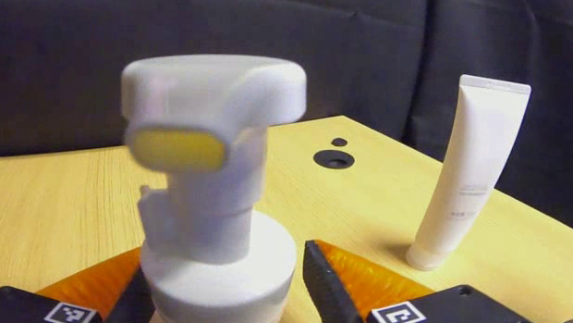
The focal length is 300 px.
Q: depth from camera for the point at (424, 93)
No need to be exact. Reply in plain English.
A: The estimated depth of the point at (424, 93) from the camera is 26 in.
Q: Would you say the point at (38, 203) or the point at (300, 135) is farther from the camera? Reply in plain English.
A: Comparing the point at (300, 135) and the point at (38, 203), the more distant object is the point at (300, 135).
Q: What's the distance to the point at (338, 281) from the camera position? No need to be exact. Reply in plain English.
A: The distance between the lens and the point at (338, 281) is 4 in.
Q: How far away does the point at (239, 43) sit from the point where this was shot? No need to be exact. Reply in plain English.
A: The camera sees the point at (239, 43) at a depth of 14 in.
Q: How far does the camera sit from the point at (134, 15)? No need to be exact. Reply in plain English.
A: Relative to the camera, the point at (134, 15) sits at a depth of 10 in.
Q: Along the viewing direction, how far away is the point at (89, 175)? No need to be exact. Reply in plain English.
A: Measured from the camera, the point at (89, 175) is 12 in away.
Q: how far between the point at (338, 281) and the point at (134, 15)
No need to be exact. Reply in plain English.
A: As the crow flies, the point at (338, 281) to the point at (134, 15) is 13 in.
